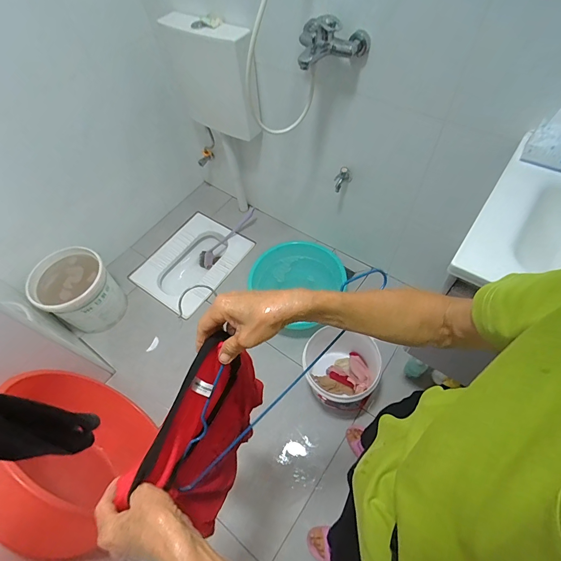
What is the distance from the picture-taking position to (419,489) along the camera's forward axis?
31.4cm

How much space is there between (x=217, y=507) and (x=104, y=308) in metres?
1.18

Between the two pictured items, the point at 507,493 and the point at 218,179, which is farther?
the point at 218,179

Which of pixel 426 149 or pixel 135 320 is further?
pixel 135 320

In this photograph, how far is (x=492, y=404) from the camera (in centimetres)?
26.5

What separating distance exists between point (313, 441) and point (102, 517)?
1005 millimetres

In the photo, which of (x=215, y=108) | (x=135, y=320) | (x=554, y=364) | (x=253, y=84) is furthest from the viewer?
(x=135, y=320)

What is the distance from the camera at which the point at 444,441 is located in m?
0.30

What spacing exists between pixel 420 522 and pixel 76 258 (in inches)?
60.72

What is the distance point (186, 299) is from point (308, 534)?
1059mm

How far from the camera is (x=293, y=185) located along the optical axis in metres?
1.49

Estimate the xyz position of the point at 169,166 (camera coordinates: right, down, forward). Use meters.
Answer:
(-0.642, -0.661, 1.890)

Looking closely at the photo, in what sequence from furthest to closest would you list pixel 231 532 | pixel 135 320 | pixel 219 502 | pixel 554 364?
pixel 135 320 → pixel 231 532 → pixel 219 502 → pixel 554 364

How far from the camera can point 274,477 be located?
1191mm

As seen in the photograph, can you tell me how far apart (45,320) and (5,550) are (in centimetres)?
78.2

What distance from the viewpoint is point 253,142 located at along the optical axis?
136.7 centimetres

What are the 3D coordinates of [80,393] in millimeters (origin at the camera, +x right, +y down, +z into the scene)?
(-725, 411, 1189)

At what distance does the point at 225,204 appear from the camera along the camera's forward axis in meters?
1.97

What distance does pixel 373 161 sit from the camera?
126.4cm

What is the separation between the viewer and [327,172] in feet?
4.50

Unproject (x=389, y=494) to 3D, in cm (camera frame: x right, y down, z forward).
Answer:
(13.1, 25.8, 39.4)

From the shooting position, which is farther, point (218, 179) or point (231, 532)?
point (218, 179)

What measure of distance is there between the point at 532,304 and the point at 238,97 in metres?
1.24
